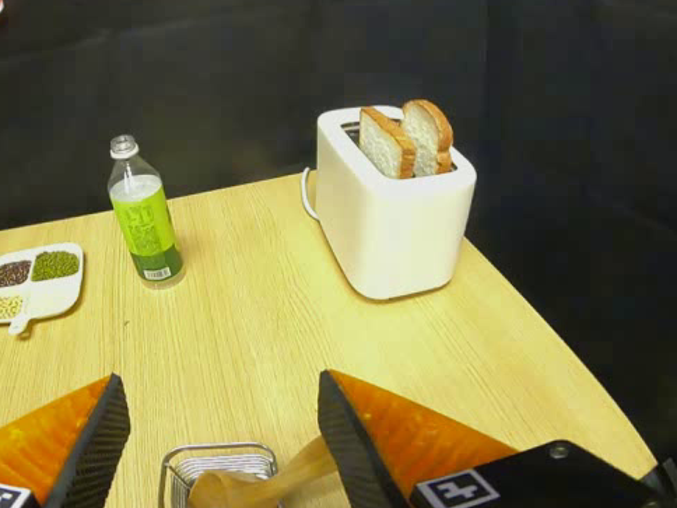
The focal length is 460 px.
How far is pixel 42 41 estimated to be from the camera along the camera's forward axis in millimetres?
470

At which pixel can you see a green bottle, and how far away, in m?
(144,227), 0.462 m

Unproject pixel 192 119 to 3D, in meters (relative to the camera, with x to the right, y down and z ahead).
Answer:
(-0.226, -0.239, 0.652)

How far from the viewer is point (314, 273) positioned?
0.542 m

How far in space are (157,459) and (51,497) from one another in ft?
1.026

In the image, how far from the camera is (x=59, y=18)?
461 mm

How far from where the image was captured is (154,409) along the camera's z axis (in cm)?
37.7

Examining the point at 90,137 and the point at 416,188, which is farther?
the point at 90,137

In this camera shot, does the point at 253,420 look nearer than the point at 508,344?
Yes

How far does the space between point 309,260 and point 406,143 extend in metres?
0.220

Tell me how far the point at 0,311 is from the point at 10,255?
0.137 metres

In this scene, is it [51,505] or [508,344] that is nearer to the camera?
[51,505]

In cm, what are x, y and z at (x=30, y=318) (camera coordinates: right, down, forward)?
(-35.8, 10.4, 44.5)

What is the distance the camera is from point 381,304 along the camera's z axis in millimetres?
496

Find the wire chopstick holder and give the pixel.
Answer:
(169, 503)

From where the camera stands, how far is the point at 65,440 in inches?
3.70

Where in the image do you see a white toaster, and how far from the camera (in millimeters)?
[392, 223], 422 millimeters

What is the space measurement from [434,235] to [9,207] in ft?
2.221

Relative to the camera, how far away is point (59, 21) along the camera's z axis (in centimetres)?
46.3

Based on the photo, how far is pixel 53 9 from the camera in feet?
1.465

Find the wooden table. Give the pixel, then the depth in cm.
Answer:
(224,328), 46.8 cm
